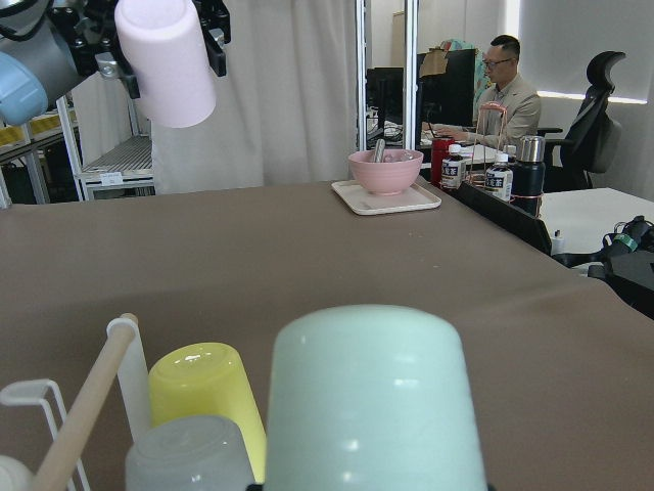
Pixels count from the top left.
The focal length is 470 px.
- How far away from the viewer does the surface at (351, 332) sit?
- ~11.6 cm.
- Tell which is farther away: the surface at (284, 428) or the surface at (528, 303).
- The surface at (528, 303).
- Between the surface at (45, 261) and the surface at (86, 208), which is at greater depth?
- The surface at (86, 208).
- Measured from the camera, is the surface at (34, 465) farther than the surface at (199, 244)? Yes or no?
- No.
